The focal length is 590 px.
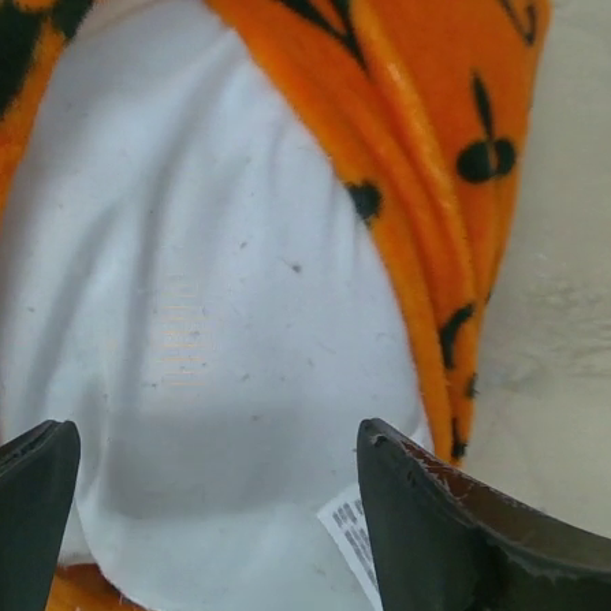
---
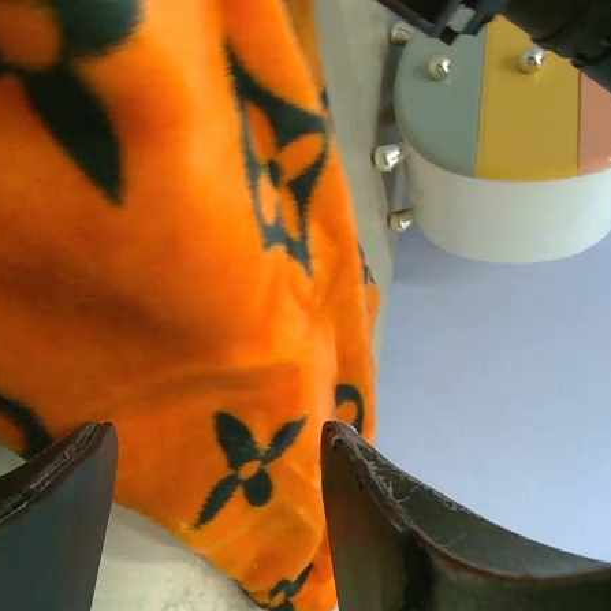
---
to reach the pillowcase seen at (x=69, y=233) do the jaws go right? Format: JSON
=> {"value": false}
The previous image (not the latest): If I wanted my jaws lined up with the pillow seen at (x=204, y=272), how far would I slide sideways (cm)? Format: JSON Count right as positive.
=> {"right_cm": -0.4}
